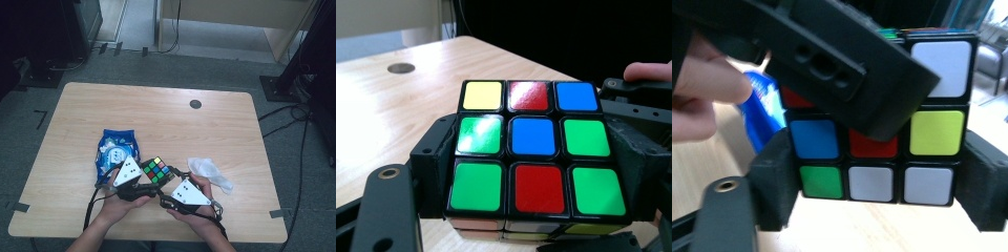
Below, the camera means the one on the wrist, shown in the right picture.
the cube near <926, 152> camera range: 8 cm.
